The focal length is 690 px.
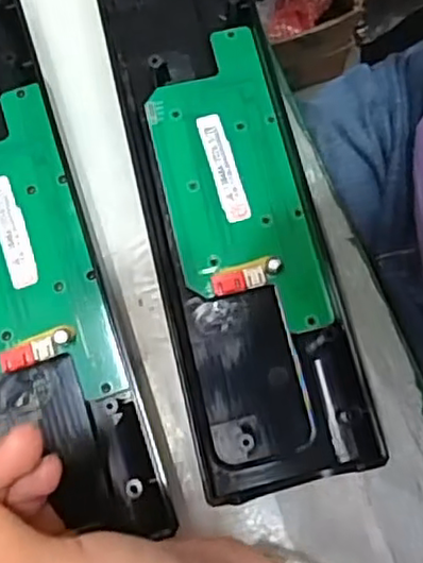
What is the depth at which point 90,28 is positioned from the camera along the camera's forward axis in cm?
31.0

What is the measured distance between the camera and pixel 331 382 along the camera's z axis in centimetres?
27.6

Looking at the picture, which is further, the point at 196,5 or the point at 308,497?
the point at 196,5

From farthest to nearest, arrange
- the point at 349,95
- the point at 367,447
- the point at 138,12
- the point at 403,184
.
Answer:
the point at 349,95 → the point at 403,184 → the point at 138,12 → the point at 367,447

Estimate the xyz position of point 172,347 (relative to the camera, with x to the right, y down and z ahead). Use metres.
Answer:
(-0.016, 0.027, 0.285)

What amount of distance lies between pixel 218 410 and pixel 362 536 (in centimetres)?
7.2

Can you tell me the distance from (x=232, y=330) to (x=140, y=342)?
0.125 feet

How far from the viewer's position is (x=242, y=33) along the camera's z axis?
0.30 m

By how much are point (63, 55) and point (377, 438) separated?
8.39 inches

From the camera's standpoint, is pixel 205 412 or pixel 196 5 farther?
pixel 196 5

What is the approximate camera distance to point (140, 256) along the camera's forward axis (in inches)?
11.54

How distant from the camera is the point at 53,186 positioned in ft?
0.96

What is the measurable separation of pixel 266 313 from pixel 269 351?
15mm

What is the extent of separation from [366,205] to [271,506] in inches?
9.51

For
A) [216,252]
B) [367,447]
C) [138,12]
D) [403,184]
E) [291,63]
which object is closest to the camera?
[367,447]

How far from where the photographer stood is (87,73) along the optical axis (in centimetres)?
30.8

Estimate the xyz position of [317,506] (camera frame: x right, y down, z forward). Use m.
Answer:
(0.041, 0.086, 0.274)

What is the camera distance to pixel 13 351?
0.28 metres

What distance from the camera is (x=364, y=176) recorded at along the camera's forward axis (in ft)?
1.50

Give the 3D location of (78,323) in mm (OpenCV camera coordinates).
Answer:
(-53, 16, 281)

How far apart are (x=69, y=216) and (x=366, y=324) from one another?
0.435 feet

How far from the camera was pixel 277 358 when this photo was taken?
0.921 ft

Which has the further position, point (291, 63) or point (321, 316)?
point (291, 63)
